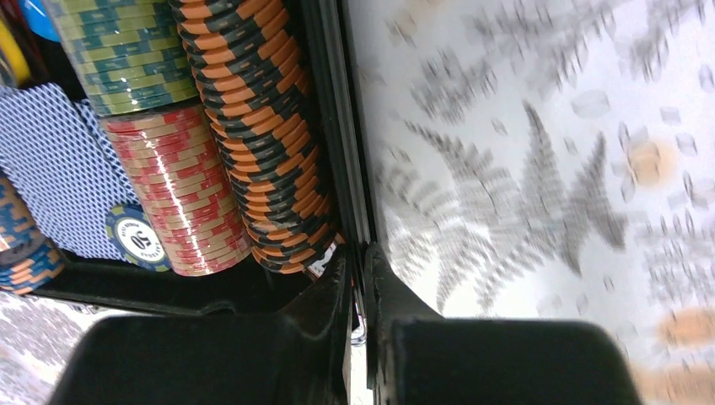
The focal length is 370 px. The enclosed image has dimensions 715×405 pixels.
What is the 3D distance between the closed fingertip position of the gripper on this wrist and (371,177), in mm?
32

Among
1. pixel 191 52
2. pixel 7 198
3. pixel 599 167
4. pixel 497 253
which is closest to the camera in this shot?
pixel 191 52

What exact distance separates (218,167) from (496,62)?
0.104m

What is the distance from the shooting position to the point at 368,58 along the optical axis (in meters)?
0.134

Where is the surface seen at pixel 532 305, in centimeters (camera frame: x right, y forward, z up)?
(8.0, 16.8, -4.6)

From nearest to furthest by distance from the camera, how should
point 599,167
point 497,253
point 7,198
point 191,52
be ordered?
point 191,52 < point 599,167 < point 497,253 < point 7,198

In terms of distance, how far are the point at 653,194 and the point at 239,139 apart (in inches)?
5.71

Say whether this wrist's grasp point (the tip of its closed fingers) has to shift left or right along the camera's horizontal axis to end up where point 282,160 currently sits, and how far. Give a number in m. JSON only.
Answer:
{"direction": "left", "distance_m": 0.025}

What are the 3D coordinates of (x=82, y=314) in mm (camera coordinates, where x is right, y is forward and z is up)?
(-233, 301, -90)

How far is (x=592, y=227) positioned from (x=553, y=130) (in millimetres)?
44

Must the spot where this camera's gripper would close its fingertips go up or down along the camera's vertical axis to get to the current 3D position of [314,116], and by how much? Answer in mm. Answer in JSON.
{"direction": "up", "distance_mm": 49}

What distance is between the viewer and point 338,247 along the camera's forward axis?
13.4cm

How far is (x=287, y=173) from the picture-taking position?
0.403ft

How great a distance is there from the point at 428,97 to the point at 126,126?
0.105 metres

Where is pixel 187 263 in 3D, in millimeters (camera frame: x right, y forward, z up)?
(-68, 142, -22)

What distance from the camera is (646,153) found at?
124 mm

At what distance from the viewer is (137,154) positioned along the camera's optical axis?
12.4 cm

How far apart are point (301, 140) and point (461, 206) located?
7.3cm

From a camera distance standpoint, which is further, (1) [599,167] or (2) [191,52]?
(1) [599,167]

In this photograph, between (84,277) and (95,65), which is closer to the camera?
(95,65)

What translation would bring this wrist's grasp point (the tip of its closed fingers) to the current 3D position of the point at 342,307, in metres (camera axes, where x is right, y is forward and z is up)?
(-0.003, -0.067, -0.005)

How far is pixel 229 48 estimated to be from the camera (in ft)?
0.343

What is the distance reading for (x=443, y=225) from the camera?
16.0 cm

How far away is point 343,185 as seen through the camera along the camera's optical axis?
12.8 cm

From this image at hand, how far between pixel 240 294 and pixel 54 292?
0.404 feet

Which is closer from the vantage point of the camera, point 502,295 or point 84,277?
point 502,295

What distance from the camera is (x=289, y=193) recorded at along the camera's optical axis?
126mm
